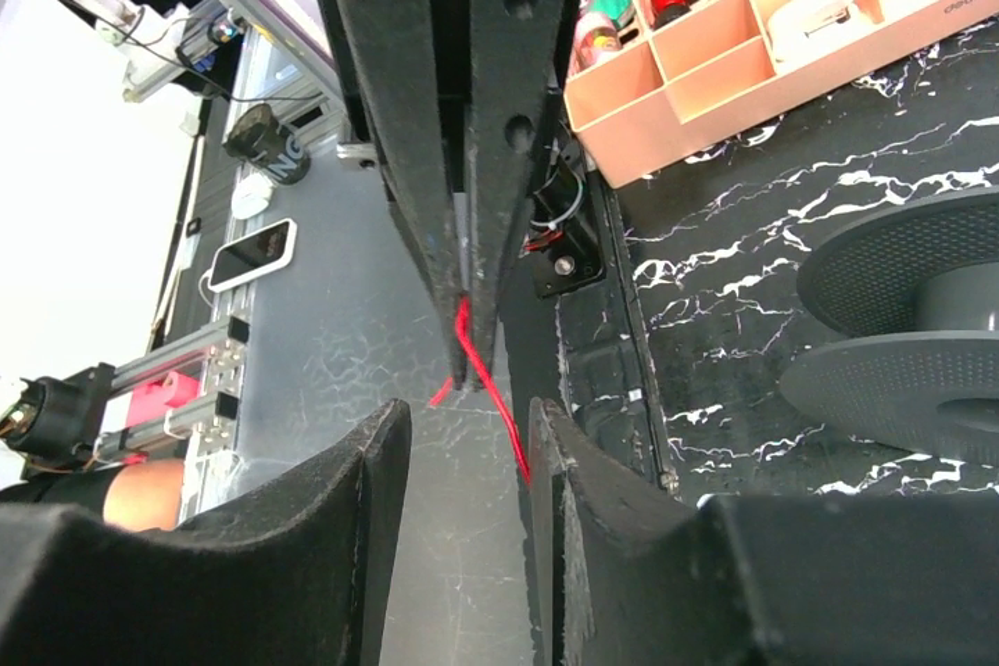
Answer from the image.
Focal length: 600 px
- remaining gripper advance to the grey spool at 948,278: 12 cm
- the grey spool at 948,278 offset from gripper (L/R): Right by 23 cm
